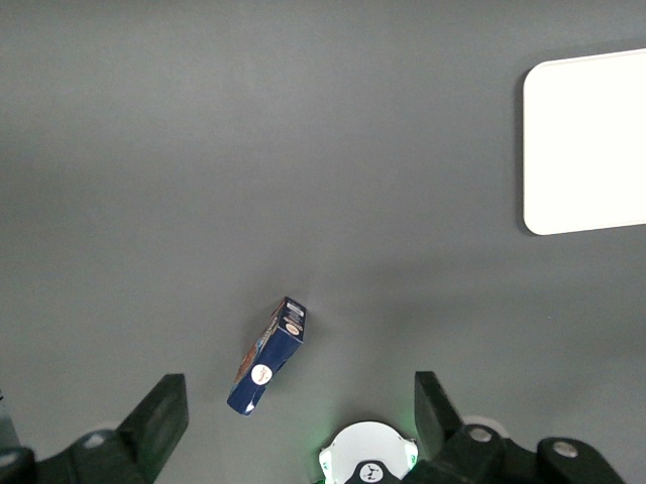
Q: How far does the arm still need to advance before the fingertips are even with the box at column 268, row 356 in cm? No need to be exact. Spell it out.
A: thirty-eight centimetres
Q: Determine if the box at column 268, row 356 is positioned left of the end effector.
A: yes
